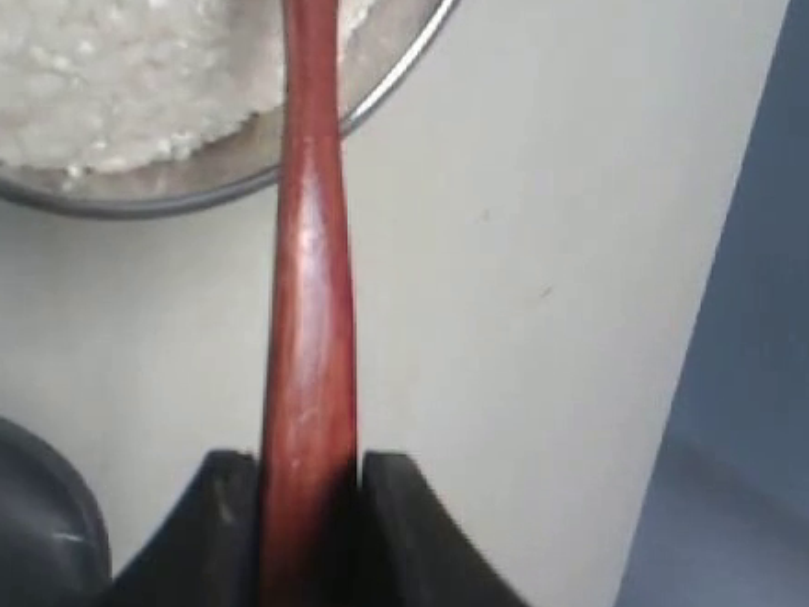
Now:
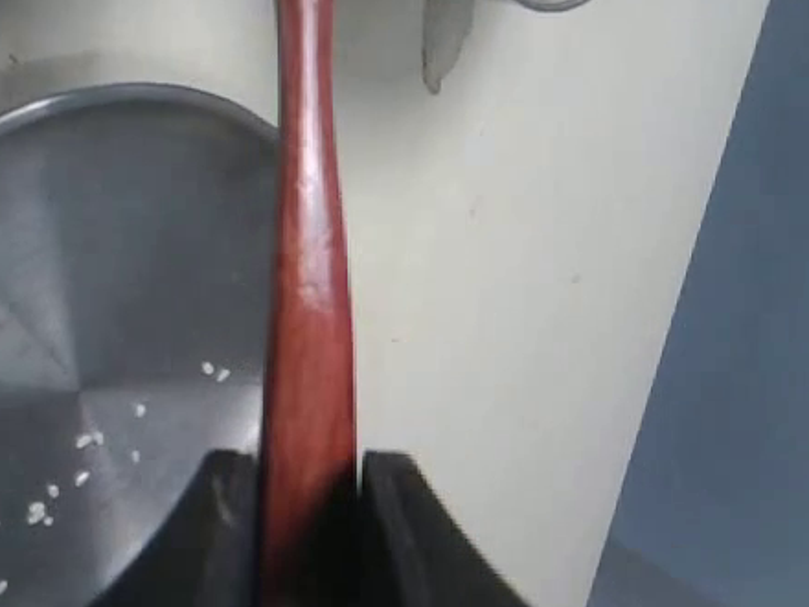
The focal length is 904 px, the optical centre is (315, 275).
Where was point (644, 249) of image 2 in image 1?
[654, 223]
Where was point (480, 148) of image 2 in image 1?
hidden
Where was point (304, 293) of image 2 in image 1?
moved
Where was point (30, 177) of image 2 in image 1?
out of view
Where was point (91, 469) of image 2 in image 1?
out of view
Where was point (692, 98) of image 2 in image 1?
[714, 29]
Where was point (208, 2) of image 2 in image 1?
out of view
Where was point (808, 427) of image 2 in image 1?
out of view
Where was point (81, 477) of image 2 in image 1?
out of view
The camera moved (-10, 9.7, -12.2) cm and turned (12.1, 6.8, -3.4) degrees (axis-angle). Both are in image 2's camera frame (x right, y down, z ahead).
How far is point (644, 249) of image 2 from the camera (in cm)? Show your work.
Match in image 1: (654, 223)
Lens distortion: small
Without the rotation = (654, 223) rotated by (-12.1, -6.8, 3.4) degrees = (536, 430)
Shift in y = 430 - 249 = 181 px
Pixels from centre = 430 - 275 = 155 px
Depth = (focal length * move down - pixels from centre * move ahead) / shift = (904 * 9.7 - 155 * (-12.2)) / 181 = (8768.8 - (-1891)) / 181 = 10659.8 / 181 = 58.9 cm
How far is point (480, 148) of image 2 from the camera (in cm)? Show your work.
Match in image 1: hidden, so can't triangulate
Depth ~ 40.1 cm
